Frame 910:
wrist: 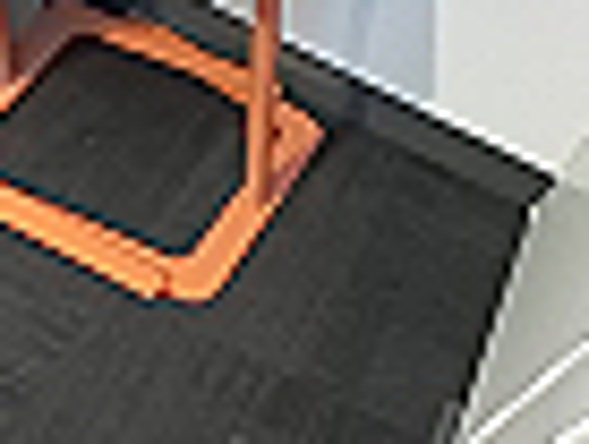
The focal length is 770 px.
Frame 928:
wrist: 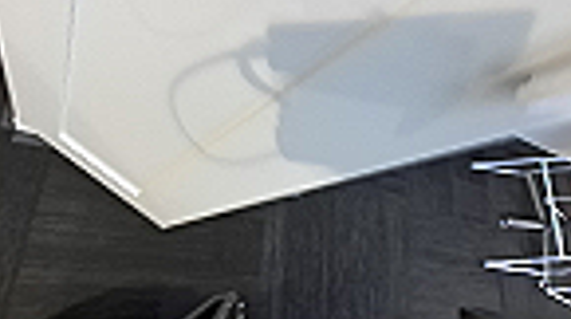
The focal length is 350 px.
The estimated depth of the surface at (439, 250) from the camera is 155 centimeters.
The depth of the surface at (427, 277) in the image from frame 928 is 146 centimeters.
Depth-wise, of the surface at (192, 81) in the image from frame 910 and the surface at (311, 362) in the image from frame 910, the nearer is the surface at (311, 362) in the image from frame 910.
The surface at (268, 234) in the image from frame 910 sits 124 centimeters from the camera.
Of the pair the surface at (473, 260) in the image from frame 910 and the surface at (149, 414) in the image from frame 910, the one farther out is the surface at (473, 260) in the image from frame 910.
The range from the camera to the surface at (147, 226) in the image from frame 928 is 90 centimeters.
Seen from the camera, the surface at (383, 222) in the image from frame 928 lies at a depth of 140 centimeters.
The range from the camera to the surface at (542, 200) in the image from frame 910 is 129 centimeters.
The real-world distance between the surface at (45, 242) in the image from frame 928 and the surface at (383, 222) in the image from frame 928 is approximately 112 centimeters.
